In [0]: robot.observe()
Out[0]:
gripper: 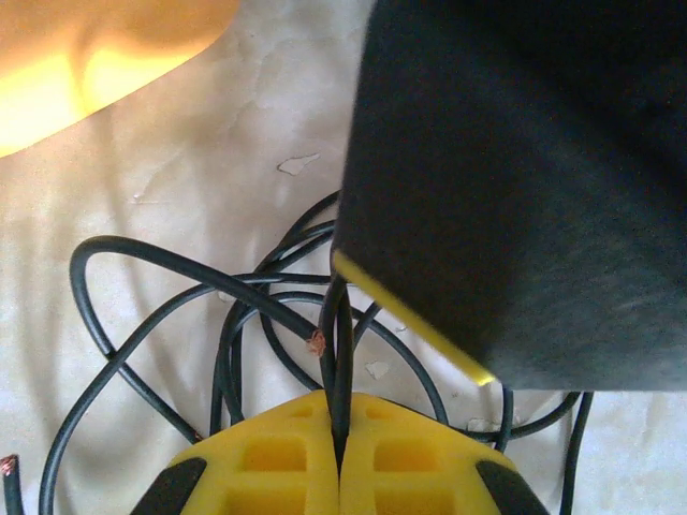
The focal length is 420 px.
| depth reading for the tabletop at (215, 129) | 0.15 metres. |
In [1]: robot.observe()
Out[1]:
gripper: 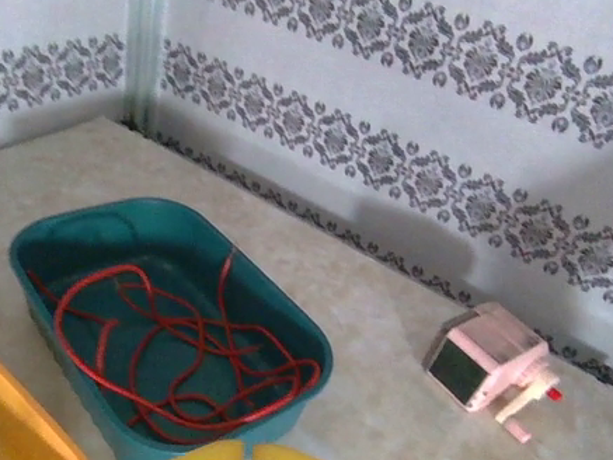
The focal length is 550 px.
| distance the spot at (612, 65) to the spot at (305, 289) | 0.32 metres. |
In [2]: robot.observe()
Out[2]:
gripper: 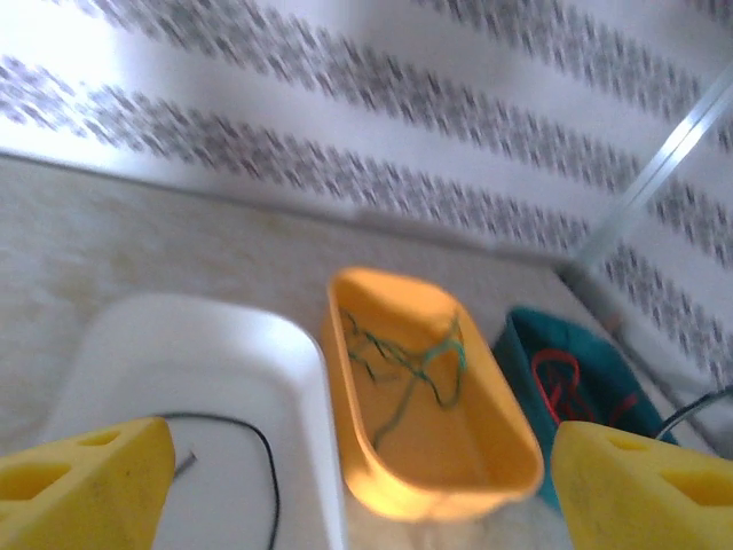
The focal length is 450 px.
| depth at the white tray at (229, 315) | 0.36 metres. |
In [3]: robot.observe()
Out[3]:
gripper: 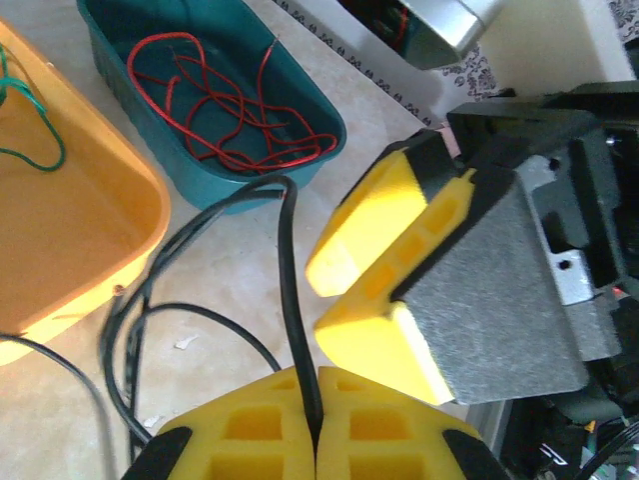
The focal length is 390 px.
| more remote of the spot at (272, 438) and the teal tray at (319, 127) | The teal tray at (319, 127). |
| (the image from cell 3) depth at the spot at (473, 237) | 0.08 metres. |
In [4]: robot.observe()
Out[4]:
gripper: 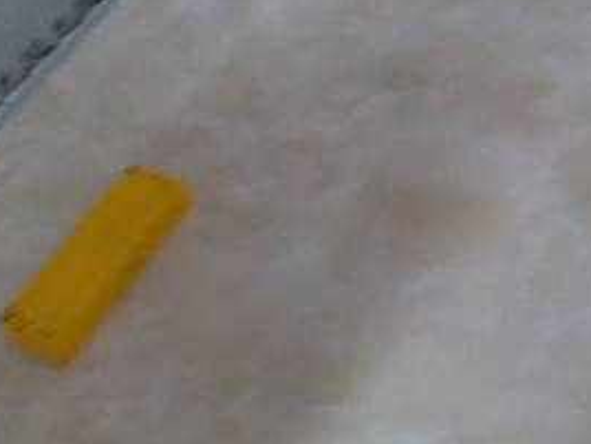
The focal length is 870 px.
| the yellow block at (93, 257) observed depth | 0.34 metres. |
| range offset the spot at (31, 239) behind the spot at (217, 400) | 0.06 metres. |
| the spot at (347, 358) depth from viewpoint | 0.31 metres. |
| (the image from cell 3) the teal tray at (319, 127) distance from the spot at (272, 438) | 0.34 metres. |
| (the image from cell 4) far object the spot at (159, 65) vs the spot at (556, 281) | The spot at (159, 65). |
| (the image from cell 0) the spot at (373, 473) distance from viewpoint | 0.06 metres. |
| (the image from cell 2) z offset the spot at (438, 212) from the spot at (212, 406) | 0.37 metres. |
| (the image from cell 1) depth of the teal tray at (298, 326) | 0.40 metres. |
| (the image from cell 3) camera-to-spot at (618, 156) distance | 0.09 metres. |
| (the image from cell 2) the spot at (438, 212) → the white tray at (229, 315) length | 0.45 metres. |
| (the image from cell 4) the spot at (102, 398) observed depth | 0.31 metres. |
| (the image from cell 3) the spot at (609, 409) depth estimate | 0.32 metres. |
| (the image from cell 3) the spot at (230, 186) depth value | 0.28 metres. |
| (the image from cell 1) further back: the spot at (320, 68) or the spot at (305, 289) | The spot at (320, 68). |
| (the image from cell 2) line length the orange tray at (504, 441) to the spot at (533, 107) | 0.48 metres. |
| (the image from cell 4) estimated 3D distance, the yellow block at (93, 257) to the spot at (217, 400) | 0.08 metres. |
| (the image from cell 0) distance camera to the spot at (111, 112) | 0.15 metres. |
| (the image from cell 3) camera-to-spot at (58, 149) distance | 0.30 metres. |
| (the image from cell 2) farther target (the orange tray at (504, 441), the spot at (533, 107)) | The spot at (533, 107). |
